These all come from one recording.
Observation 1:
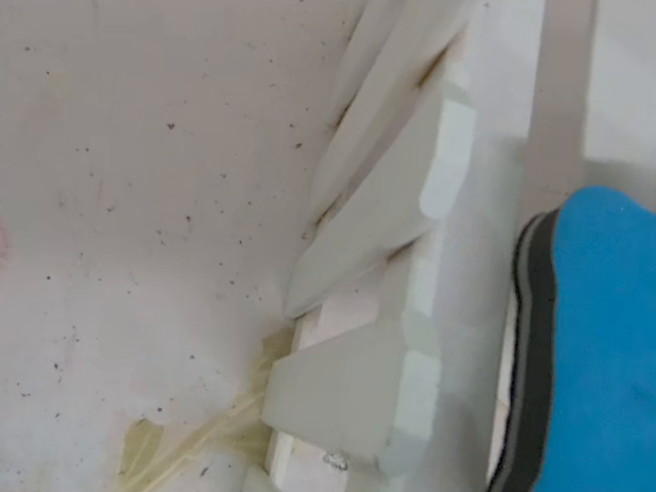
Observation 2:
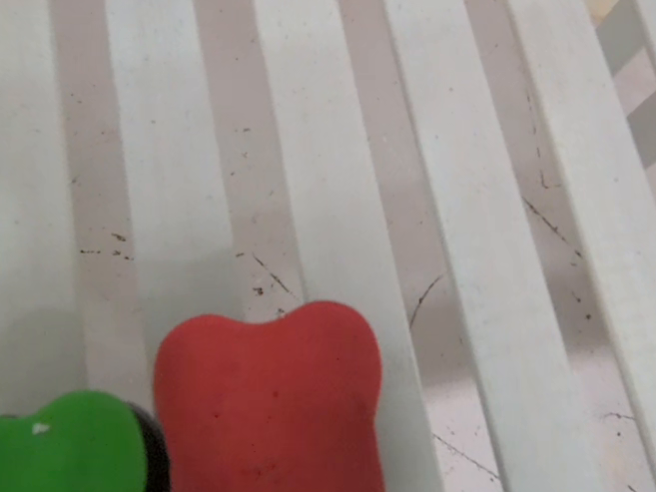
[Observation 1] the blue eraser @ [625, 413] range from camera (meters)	0.12
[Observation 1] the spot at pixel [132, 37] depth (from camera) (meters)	0.27
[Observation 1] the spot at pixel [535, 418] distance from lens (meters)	0.12
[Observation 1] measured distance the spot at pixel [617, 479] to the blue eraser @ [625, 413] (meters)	0.01
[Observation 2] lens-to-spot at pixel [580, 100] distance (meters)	0.15
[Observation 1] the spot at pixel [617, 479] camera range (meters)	0.11
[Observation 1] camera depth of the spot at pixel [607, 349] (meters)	0.12
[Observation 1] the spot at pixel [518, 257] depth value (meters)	0.13
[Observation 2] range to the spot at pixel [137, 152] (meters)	0.14
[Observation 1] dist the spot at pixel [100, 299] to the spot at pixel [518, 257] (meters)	0.17
